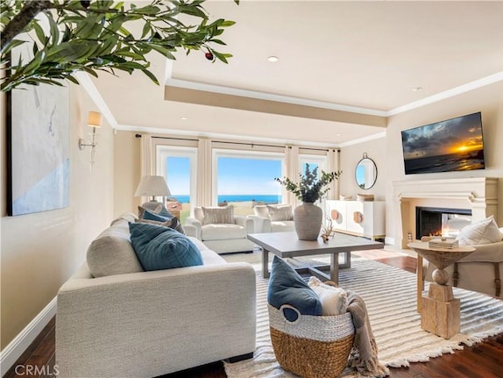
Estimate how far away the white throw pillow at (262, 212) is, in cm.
577.0
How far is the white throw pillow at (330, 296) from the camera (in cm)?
159.4
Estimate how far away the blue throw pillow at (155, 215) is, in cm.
281.8
